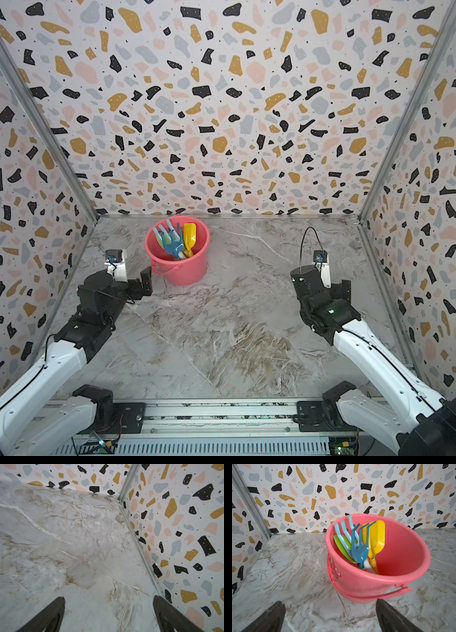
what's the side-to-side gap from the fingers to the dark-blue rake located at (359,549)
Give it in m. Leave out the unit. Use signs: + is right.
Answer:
0.068
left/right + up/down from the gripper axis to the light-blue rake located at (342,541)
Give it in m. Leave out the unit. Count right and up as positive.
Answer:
[0.029, 0.002]
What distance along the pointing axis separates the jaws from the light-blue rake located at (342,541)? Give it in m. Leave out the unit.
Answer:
0.157
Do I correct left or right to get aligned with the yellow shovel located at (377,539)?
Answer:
right
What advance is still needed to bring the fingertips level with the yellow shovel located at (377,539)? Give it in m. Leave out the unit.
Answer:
0.161
